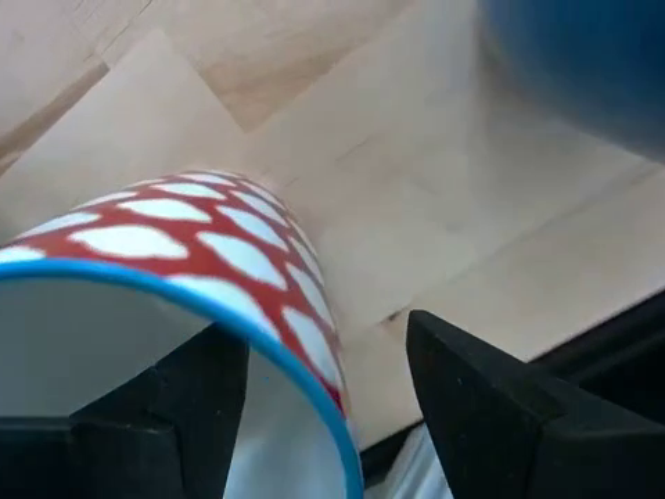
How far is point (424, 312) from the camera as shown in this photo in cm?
10.7

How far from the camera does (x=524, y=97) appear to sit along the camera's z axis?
0.152 metres

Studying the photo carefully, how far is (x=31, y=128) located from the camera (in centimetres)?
14.6

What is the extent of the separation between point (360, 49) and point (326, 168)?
0.039m

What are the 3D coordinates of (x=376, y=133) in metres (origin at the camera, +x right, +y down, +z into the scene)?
(0.014, -0.039, 0.154)

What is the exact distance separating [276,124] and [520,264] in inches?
4.07

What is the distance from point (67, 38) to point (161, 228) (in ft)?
0.359

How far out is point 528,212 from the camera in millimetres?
167

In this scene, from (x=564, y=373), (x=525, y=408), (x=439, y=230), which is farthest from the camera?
(x=564, y=373)

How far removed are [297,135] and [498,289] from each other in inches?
3.77

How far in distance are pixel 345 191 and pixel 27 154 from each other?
0.373 ft

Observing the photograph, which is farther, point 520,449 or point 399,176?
point 399,176

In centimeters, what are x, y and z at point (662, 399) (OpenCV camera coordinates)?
(13.2, 6.1, 19.1)

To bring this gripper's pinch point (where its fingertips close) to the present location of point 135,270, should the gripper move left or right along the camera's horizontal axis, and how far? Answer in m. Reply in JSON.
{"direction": "left", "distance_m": 0.026}

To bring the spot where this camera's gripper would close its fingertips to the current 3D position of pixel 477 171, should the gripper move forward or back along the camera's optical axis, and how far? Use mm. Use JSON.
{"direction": "forward", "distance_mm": 50}

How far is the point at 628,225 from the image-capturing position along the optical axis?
17.0 centimetres

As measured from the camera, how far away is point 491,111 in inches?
6.02

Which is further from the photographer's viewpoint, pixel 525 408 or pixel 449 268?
pixel 449 268

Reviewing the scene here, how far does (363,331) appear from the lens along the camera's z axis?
182 millimetres

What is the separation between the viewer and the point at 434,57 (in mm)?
146

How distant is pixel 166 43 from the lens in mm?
139

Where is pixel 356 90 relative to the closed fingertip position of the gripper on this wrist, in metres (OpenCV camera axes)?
(0.007, -0.072, 0.038)

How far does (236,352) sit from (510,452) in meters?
0.050

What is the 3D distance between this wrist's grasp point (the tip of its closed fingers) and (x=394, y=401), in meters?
0.100

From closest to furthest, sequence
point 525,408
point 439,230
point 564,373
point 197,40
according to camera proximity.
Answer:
point 525,408
point 197,40
point 439,230
point 564,373

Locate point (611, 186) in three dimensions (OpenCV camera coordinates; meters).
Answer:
(0.097, -0.022, 0.164)
